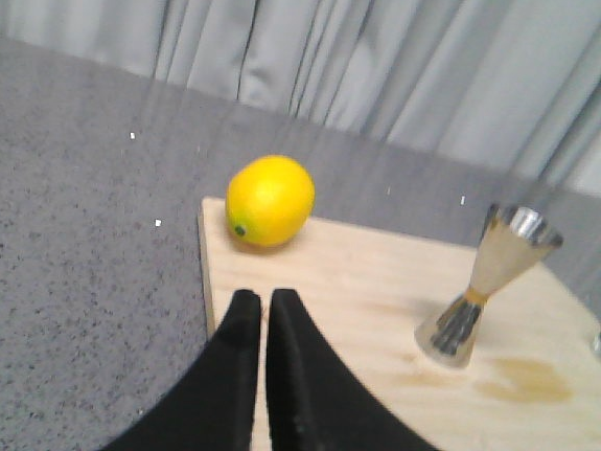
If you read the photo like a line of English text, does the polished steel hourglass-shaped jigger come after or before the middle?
after
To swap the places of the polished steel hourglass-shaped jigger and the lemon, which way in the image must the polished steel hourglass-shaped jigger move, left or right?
left
